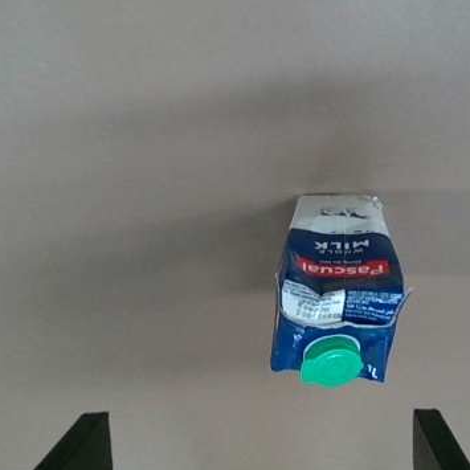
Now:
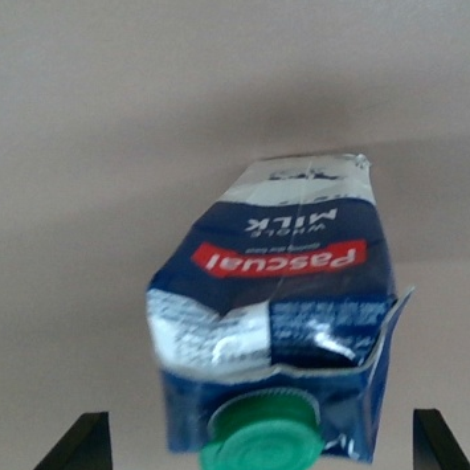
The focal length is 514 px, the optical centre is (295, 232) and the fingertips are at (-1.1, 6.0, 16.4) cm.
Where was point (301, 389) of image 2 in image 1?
[353, 336]
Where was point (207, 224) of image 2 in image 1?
[292, 243]
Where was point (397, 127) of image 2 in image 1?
[402, 181]
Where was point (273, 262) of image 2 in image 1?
[336, 269]
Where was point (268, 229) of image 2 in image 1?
[328, 249]
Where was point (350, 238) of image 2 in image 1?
[379, 259]
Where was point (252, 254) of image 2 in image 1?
[323, 264]
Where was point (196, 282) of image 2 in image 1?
[303, 277]
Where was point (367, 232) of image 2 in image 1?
[388, 255]
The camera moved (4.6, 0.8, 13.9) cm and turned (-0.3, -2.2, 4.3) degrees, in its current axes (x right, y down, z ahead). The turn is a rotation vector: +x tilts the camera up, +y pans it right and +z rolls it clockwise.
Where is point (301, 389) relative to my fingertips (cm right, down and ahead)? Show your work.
Same point in image 1: (353, 336)
Lens distortion: small
Without the rotation = (353, 336) rotated by (0.3, 2.2, -4.3) degrees = (381, 328)
Parallax in x = 381 - 301 = 80 px
Pixels from centre = 381 - 295 = 86 px
Depth = (focal length × move right - pixels from centre × move ahead) / parallax = (514 × 4.6 - 86 × 13.9) / 80 = (2364.4 - 1195.4) / 80 = 1169 / 80 = 14.6 cm
Right of the camera = (x - centre x) × depth / focal length = (301 - 295) × 14.6 / 514 = 0.2 cm
Down from the camera = (y - centre y) × depth / focal length = (389 - 232) × 14.6 / 514 = 4.5 cm
Offset = (right, down, depth) - fingertips = (0.2, 4.5, 14.6) - (-1.1, 6.0, 16.4) = (1.3, -1.5, -1.8) cm
Would the fingertips close on that exact spot? maybe
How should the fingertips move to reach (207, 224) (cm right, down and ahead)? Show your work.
Same point in image 1: (292, 243)
Lens distortion: small
Without the rotation = (292, 243) rotated by (0.3, 2.2, -4.3) degrees = (312, 240)
Parallax in x = 312 - 207 = 105 px
Pixels from centre = 312 - 295 = 17 px
Depth = (focal length × move right - pixels from centre × move ahead) / parallax = (514 × 4.6 - 17 × 13.9) / 105 = (2364.4 - 236.3) / 105 = 2128.1 / 105 = 20.3 cm
Right of the camera = (x - centre x) × depth / focal length = (207 - 295) × 20.3 / 514 = -3.5 cm
Down from the camera = (y - centre y) × depth / focal length = (224 - 232) × 20.3 / 514 = -0.3 cm
Offset = (right, down, depth) - fingertips = (-3.5, -0.3, 20.3) - (-1.1, 6.0, 16.4) = (-2.4, -6.3, 3.9) cm
Would the fingertips close on that exact spot? no
